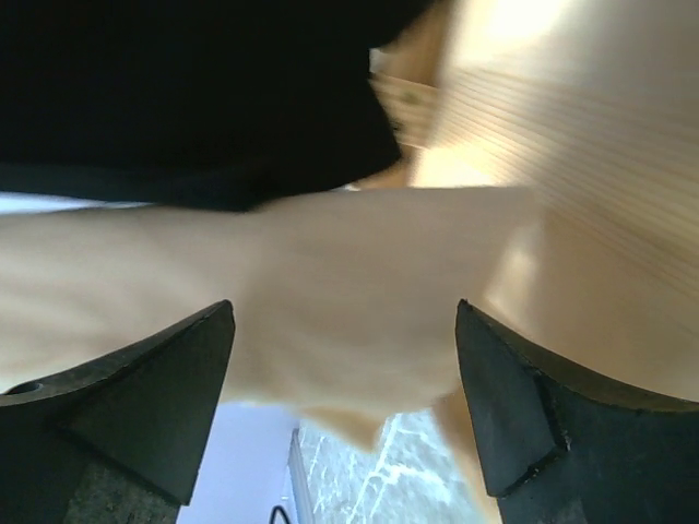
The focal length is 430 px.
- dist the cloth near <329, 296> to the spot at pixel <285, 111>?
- approximately 8.1 centimetres
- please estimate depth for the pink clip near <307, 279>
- pink clip not visible
